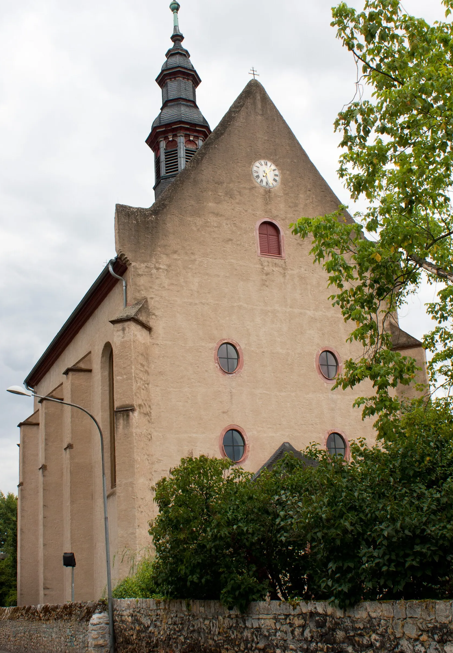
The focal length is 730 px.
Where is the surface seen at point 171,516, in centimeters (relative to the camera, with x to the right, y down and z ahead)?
(-85, 292, 1122)

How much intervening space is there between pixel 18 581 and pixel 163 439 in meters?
16.1

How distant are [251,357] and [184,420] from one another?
2.74 meters

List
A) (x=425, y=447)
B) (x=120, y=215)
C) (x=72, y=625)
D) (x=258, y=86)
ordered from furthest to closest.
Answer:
1. (x=258, y=86)
2. (x=120, y=215)
3. (x=72, y=625)
4. (x=425, y=447)

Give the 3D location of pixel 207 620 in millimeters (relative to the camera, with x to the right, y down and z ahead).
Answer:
(-280, 4427, 11029)

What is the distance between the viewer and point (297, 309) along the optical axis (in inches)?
829

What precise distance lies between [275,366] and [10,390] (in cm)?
718

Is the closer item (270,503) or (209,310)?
(270,503)

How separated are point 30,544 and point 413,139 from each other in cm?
2643

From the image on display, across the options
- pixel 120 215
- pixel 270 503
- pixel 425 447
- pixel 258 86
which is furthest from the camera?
pixel 258 86

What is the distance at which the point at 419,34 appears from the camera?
34.3ft

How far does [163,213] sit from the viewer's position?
66.1 feet

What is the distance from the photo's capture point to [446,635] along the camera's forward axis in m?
7.06

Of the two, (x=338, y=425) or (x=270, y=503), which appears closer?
(x=270, y=503)

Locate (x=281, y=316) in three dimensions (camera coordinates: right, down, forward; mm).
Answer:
(1571, -286, 20791)

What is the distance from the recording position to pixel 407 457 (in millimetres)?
9166

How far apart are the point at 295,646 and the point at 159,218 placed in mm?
13306

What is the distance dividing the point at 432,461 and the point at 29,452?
1044 inches

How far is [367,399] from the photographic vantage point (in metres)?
11.2

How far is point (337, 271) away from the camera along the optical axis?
11018mm

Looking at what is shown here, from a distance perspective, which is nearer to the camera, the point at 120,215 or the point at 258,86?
the point at 120,215

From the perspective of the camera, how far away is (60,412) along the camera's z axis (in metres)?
28.0

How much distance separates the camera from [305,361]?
20644 millimetres
